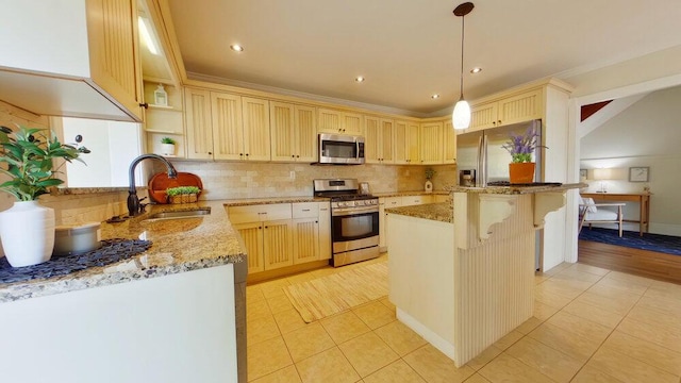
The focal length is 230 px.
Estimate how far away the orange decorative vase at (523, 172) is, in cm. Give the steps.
Edge pixels: (508, 172), (534, 172)
Real size ≈ 16.4 cm
Size in pixels = 534 − 508 = 26 px
Depth = focal length × real size / size in pixels = 230 × 16.4 / 26 = 145.1 cm
